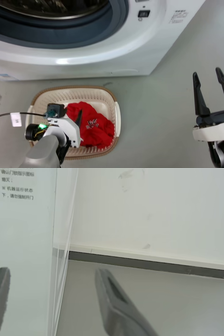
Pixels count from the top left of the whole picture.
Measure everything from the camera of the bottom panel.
Taking the point at (197, 191) as the reference, how far behind it is the point at (120, 266) in depth in millimeters?
Answer:
144mm
Camera distance of the white-and-grey skirting board located at (151, 264) in millimeters?
Answer:
965mm
camera to the point at (107, 233) distance pls
Answer in millimeters.
Answer:
883mm
How far is the point at (183, 269) from me, looking through this camera in millimeters?
Answer:
987mm
I wonder if the point at (37, 277) is further away from the camera than the point at (190, 181). Write 1 for yes and 0 for no.
Answer:
0
